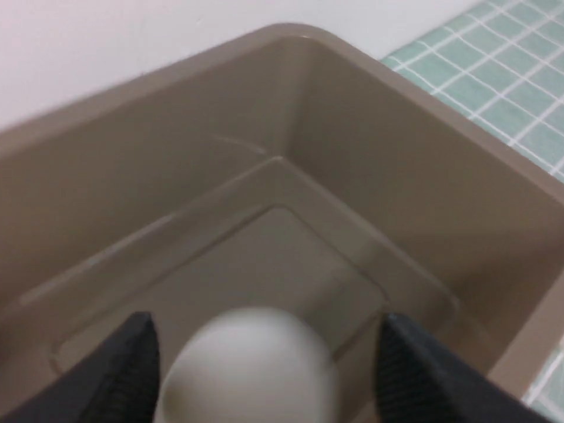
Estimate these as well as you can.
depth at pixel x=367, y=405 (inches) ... 11
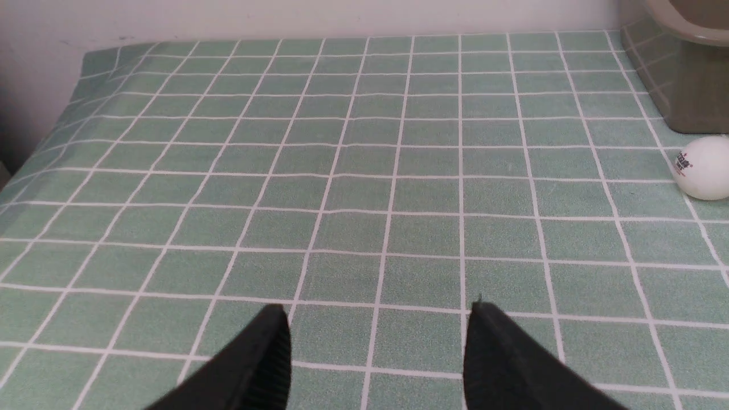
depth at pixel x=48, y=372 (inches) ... 11
